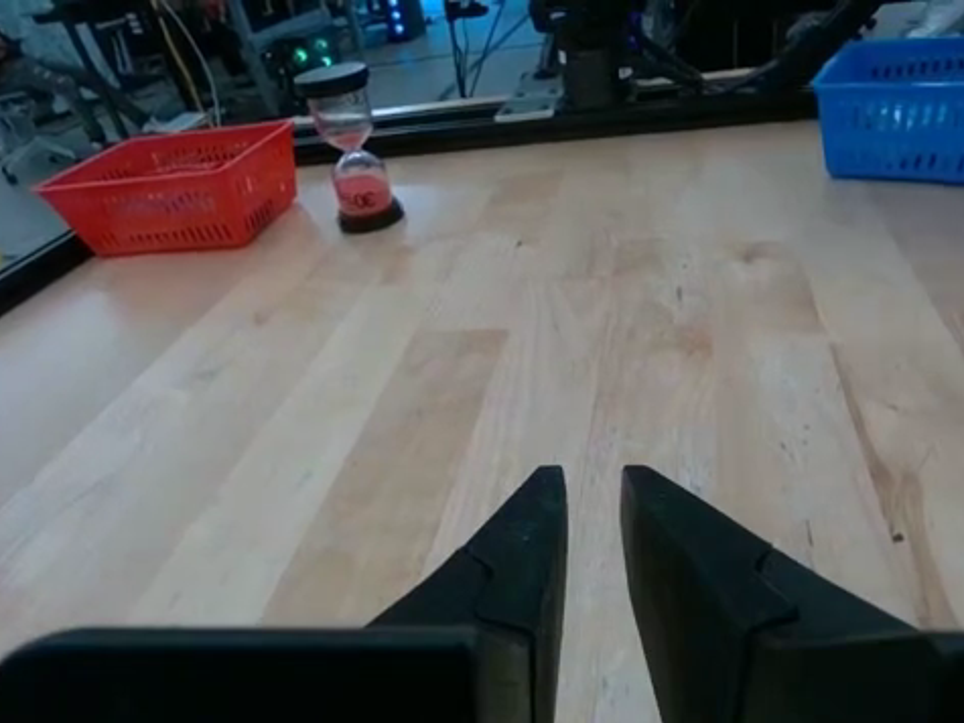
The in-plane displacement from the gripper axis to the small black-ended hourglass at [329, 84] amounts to 5.1 inches to the left and 3.3 inches up.
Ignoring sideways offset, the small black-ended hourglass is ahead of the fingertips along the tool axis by 13.1 inches.
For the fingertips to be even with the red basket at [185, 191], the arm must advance 13.8 inches.
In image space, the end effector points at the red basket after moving up.
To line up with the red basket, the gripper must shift left.
